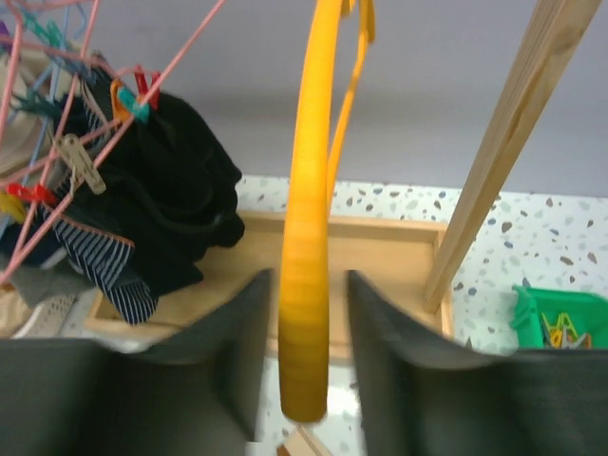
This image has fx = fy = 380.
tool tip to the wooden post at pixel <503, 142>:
22 centimeters
